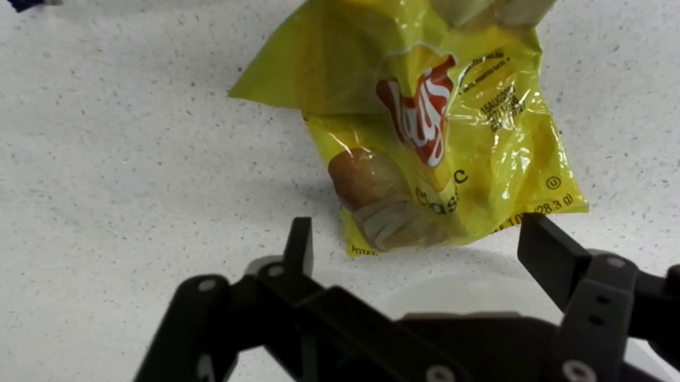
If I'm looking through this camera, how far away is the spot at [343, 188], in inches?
The camera is 7.4 inches from the spot at [343, 188].
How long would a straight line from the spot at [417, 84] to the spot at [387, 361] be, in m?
roughly 0.093 meters
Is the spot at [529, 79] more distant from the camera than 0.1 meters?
yes
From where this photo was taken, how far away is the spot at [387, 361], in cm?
7.4 centimeters.
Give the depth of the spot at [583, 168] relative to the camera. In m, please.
0.203 meters from the camera.
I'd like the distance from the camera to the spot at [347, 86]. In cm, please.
It's roughly 15.5 centimeters from the lens.
